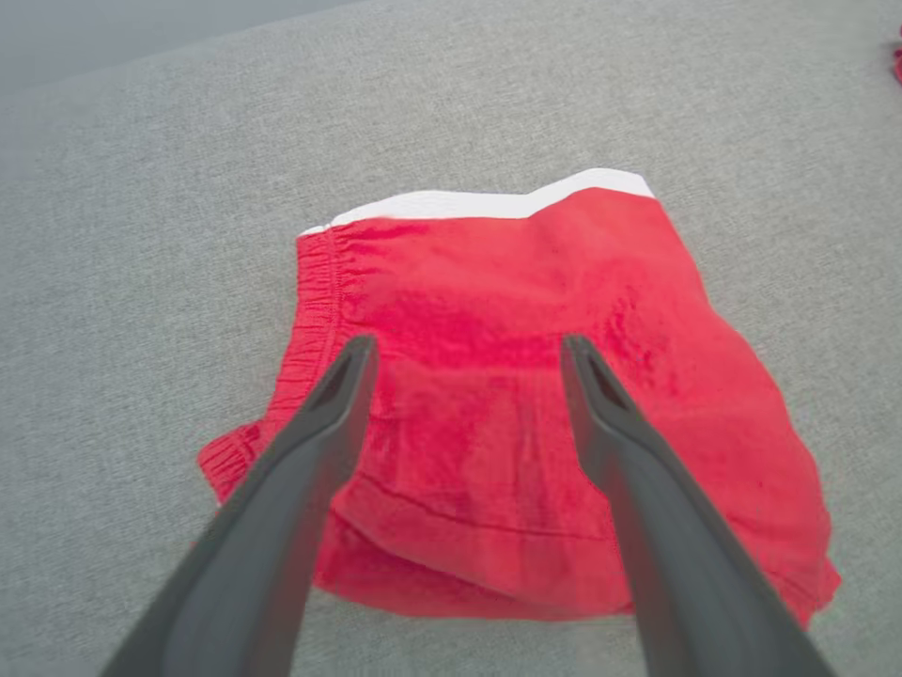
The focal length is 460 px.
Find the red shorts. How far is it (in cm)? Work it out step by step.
Location: (513, 283)
Opposite edges: (517, 619), (527, 195)
Size in the image = sqrt((527 - 517)^2 + (619 - 195)^2) = 424 px
Physical size ≈ 18.1 cm
Depth = focal length * physical size / size in the image = 460 * 18.1 / 424 = 19.6 cm
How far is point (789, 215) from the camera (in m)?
0.254
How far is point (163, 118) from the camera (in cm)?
26.5
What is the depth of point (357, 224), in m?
0.210
